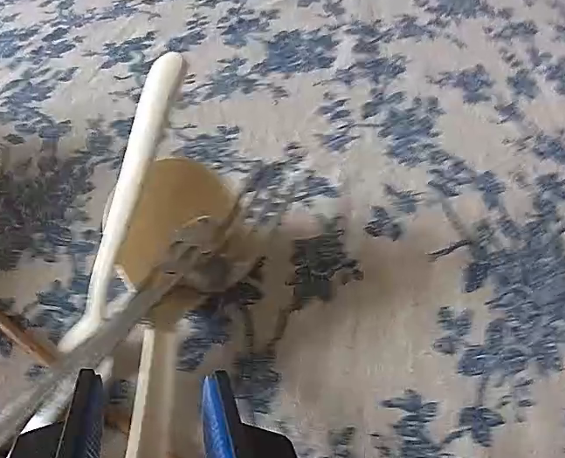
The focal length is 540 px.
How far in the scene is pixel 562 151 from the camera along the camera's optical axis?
0.28 m

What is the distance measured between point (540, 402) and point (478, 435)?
3.0 centimetres

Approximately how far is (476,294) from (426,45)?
212 millimetres

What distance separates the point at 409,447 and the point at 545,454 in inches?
2.07

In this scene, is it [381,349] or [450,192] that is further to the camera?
[450,192]

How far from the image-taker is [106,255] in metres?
0.18

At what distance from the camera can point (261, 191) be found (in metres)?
0.25

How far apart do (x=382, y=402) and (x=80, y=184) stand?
0.17 m

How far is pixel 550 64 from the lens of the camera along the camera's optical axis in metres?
0.35

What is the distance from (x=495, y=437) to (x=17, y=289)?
19.5 cm

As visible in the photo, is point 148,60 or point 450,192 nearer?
point 450,192

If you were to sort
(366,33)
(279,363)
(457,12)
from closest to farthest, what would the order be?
(279,363), (366,33), (457,12)

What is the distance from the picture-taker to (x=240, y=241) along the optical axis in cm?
21.2

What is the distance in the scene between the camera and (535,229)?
23.6cm

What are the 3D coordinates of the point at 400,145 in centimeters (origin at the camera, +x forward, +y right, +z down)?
(27.5, 6.3, -4.3)

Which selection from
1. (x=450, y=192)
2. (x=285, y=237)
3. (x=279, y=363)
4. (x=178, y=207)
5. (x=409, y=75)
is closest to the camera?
(x=279, y=363)

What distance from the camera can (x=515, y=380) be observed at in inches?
7.17

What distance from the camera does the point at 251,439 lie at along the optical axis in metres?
0.09

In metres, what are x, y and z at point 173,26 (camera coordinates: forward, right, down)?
(0.373, -0.075, -0.151)

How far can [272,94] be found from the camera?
0.30 metres

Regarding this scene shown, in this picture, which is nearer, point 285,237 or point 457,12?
point 285,237

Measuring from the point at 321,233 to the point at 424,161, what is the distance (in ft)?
0.25

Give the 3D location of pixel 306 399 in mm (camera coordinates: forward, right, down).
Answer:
(176, 9, 57)
